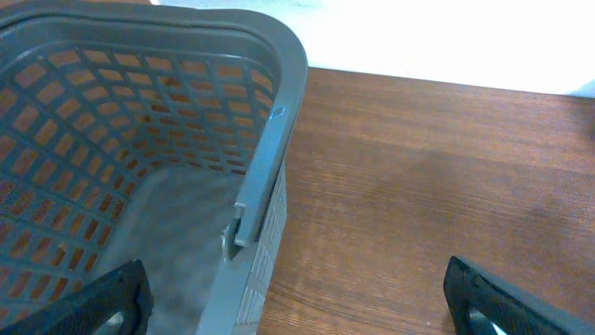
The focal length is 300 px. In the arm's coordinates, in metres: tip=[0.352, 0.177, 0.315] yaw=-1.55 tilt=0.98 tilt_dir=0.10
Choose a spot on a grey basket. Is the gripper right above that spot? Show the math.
Grey basket: pixel (152, 92)
Going straight down, the gripper lands at: (325, 322)
Offset right in the picture ≈ -0.190 m
Offset up in the picture ≈ 0.231 m
Picture right, in the arm's axes = (cos(yaw), sin(yaw)) = (cos(-1.55), sin(-1.55)) = (0.021, -1.000)
Picture up, in the arm's axes = (-sin(yaw), cos(yaw)) = (1.000, 0.021)
Move = offset right × picture right + offset up × picture up = -0.190 × (0.021, -1.000) + 0.231 × (1.000, 0.021) = (0.227, 0.195) m
Goal = tip + move = (0.352, 0.177) + (0.227, 0.195) = (0.579, 0.372) m
Length of the move = √(0.227² + 0.195²) = 0.299 m
Lined up (within 0.02 m)? 0.299 ≥ 0.02, so no
